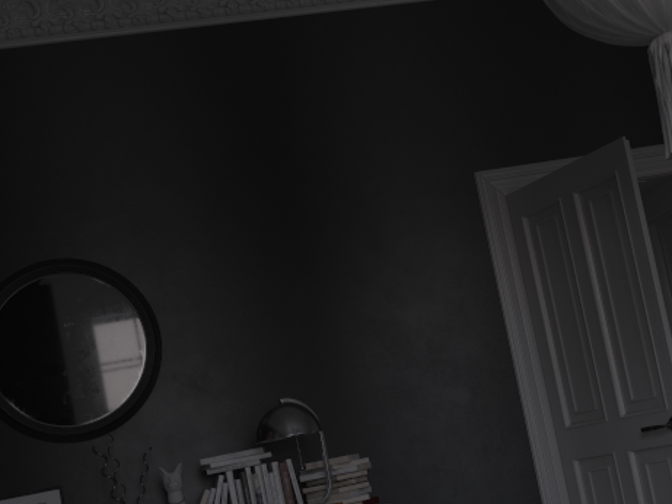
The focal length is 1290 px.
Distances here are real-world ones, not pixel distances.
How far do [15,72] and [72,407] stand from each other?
5.71 feet

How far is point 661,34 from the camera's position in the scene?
161 inches

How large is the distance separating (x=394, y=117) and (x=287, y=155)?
2.06ft

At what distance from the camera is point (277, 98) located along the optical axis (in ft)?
22.9

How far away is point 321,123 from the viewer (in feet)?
23.0

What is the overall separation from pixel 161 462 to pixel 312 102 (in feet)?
6.78

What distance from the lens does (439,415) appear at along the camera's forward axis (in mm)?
6798

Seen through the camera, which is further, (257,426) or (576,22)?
(257,426)

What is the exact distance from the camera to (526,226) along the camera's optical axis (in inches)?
274

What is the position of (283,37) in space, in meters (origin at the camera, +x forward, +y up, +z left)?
(7.06, 1.15, 0.28)

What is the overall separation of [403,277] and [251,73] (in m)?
1.35

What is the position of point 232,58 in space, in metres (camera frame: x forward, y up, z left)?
(6.99, 1.02, 0.54)

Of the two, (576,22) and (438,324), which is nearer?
(576,22)

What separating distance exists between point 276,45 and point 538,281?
6.20ft

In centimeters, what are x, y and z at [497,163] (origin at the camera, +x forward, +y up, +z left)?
(712, 48, -89)

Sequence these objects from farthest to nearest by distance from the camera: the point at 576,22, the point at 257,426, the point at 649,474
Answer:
the point at 257,426, the point at 649,474, the point at 576,22

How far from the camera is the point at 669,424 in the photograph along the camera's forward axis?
5939 mm

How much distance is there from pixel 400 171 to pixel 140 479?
2.15 metres

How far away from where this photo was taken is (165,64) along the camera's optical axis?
6927 millimetres

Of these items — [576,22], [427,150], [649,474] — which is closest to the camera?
[576,22]

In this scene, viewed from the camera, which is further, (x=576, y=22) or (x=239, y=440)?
(x=239, y=440)

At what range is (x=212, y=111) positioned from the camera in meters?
6.92

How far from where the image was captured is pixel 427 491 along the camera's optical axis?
264 inches
